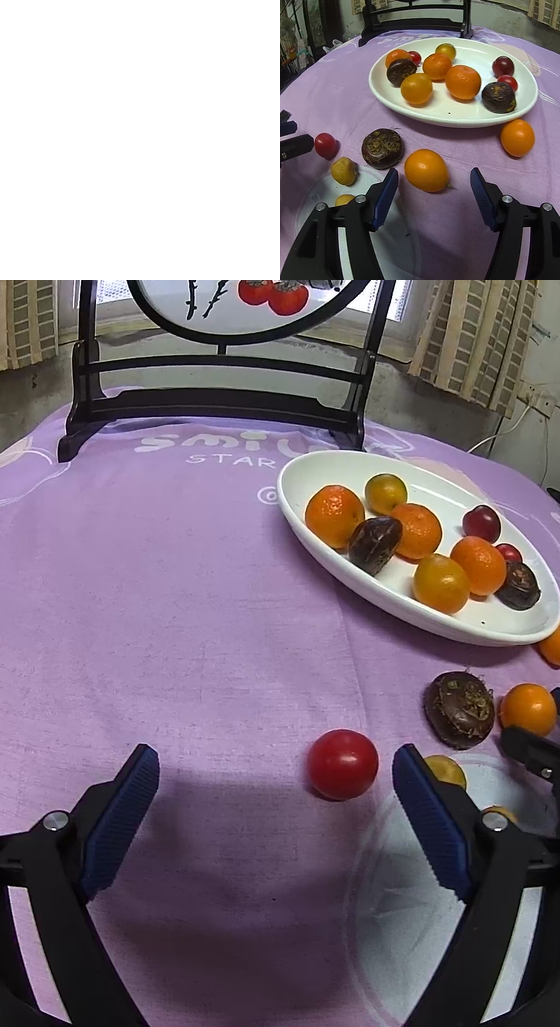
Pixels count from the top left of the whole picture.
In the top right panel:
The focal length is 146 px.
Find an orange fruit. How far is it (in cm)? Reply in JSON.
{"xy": [426, 170], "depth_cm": 10.8}
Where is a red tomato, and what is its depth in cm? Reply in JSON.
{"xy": [325, 145], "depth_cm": 13.1}
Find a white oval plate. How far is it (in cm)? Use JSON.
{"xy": [458, 122], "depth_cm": 12.4}
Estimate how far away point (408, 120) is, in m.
0.173
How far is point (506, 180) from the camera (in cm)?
12.6
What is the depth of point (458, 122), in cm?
12.4
